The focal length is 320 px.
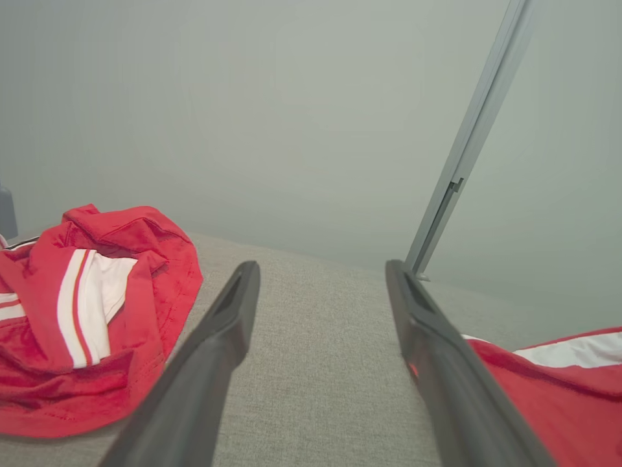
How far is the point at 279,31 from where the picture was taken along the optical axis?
577 millimetres

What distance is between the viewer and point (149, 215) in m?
0.344

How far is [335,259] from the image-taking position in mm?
782

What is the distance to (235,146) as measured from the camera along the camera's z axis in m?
0.669

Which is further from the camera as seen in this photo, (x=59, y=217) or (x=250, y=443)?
(x=59, y=217)

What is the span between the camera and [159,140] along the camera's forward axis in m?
0.663

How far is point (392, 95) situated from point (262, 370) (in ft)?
1.875

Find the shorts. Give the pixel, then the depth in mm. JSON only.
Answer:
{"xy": [600, 402], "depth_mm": 273}

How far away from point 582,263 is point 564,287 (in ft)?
0.268

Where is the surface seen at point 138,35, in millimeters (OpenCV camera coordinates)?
(-317, -365, 581)

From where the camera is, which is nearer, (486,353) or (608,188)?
(486,353)

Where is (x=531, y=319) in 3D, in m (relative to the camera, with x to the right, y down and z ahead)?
(0.322, 0.126, 0.449)

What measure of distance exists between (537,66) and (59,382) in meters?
0.853

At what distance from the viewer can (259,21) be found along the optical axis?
0.571 meters

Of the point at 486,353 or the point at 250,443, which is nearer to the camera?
the point at 250,443

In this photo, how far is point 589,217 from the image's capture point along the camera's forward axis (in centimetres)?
74.0

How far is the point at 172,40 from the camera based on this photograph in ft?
1.918

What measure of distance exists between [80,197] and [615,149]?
1211mm
